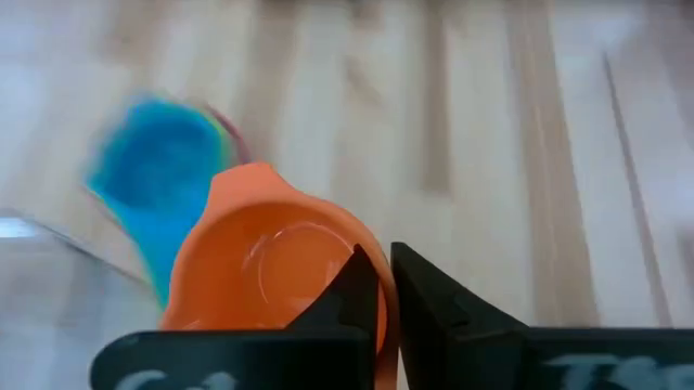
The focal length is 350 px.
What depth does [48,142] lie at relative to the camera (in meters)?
0.263

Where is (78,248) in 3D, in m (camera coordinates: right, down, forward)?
(-0.183, 0.034, 0.233)

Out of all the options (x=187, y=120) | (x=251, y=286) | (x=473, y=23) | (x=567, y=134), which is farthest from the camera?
(x=473, y=23)

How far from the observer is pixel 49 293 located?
0.734ft

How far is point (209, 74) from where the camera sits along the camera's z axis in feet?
0.920

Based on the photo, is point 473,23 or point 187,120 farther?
point 473,23

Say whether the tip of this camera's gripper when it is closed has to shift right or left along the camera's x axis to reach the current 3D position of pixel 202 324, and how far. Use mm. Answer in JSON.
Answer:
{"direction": "left", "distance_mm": 53}

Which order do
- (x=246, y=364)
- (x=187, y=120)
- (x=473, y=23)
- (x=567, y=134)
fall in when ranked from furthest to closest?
1. (x=473, y=23)
2. (x=567, y=134)
3. (x=187, y=120)
4. (x=246, y=364)

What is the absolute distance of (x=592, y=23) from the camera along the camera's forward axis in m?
0.285

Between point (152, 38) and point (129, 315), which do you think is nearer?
point (129, 315)

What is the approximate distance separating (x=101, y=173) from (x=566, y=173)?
28.5 centimetres

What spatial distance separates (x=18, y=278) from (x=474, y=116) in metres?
0.330

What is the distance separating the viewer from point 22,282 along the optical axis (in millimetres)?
227

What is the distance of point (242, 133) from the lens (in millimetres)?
260

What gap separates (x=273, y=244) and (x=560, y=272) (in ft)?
0.621

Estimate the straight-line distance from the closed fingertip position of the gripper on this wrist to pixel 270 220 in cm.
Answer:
3.7

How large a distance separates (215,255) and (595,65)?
0.309 m

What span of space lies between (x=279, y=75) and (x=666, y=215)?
28.9 centimetres

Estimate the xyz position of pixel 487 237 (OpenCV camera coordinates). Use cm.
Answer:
(8.9, 2.6, 22.7)

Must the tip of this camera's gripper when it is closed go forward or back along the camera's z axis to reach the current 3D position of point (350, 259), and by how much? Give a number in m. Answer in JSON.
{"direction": "back", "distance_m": 0.018}

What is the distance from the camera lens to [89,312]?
0.219m

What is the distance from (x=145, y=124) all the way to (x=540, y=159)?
0.253m

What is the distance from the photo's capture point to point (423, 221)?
233 mm

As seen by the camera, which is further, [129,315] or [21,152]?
[21,152]

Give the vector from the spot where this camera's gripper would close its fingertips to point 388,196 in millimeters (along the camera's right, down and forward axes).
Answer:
(16, -20, 130)

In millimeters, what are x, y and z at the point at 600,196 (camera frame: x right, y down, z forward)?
(168, -1, 234)

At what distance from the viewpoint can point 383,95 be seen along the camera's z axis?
0.268 metres
